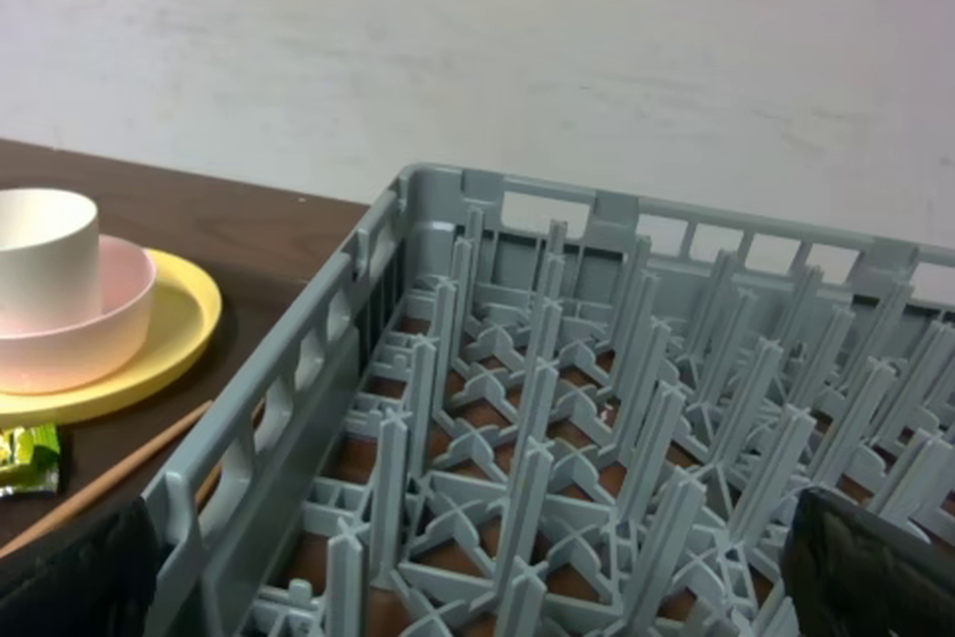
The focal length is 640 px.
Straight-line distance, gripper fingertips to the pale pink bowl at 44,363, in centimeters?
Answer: It's 31.3 cm.
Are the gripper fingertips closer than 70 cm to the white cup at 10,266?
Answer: yes
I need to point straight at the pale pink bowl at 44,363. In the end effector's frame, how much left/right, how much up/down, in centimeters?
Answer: The gripper should go 21.3 cm left and 8.7 cm down.
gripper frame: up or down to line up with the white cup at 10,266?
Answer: In the gripper frame, the vertical direction toward the white cup at 10,266 is down.
